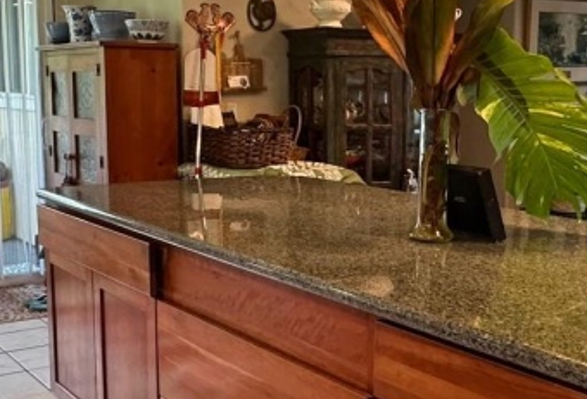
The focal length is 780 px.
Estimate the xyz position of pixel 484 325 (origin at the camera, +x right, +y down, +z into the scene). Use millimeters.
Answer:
(306, 200, 1234)

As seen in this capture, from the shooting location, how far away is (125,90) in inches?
161

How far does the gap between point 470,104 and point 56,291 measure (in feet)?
5.98

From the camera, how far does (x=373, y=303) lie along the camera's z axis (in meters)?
1.43

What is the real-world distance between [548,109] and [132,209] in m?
1.36

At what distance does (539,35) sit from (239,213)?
12.2 ft

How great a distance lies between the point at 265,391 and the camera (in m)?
1.86

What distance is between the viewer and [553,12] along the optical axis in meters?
5.39

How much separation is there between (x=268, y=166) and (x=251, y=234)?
6.19ft

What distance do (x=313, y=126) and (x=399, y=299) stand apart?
2917 mm

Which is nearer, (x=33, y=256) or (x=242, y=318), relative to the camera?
(x=242, y=318)

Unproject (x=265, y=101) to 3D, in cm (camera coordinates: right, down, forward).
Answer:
(-15, -55, 440)

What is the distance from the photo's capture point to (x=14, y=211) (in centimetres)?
521

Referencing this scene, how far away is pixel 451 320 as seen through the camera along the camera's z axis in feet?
4.18

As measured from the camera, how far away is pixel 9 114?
503cm

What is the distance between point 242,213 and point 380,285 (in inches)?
37.3

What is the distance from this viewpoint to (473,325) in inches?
48.8

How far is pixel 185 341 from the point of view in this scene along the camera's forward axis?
218 centimetres

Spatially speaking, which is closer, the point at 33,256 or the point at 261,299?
the point at 261,299

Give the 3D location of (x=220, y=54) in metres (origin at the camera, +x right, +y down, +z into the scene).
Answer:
(-0.35, -0.72, 3.94)
